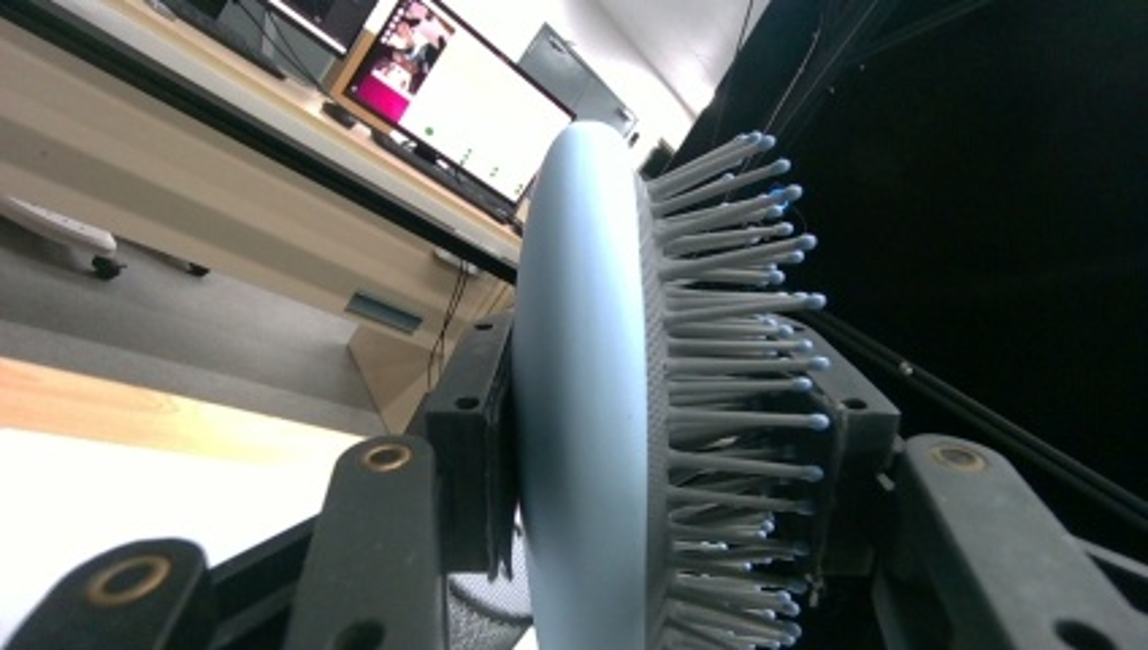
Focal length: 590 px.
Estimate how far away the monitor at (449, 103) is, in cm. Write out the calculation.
Physical size: about 34.8 cm
Edge pixels: (422, 148), (486, 44)
Apparent size = sqrt((486 - 422)^2 + (148 - 44)^2) = 122 px
Depth = focal length * physical size / apparent size = 590 * 34.8 / 122 = 168.3 cm
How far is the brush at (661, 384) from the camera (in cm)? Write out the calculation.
Physical size: about 4.3 cm
Edge pixels: (515, 387), (813, 382)
Apparent size = sqrt((813 - 515)^2 + (387 - 382)^2) = 298 px
Depth = focal length * physical size / apparent size = 590 * 4.3 / 298 = 8.5 cm
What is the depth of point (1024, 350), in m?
1.11
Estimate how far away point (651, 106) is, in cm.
536.2
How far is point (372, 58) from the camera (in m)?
1.57
